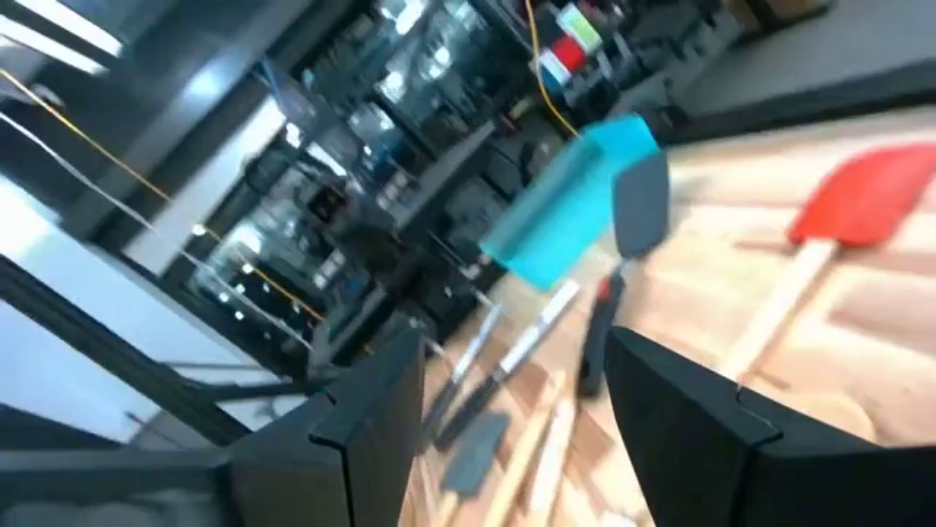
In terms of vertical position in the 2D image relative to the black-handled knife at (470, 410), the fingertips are further up.
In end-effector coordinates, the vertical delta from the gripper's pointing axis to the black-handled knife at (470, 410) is 279 mm down.
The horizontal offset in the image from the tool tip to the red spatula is 240 mm right.
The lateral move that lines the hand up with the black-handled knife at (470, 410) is 19 mm left.
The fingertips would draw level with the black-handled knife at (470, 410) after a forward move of 335 mm.
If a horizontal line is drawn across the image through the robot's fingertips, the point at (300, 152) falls above it.
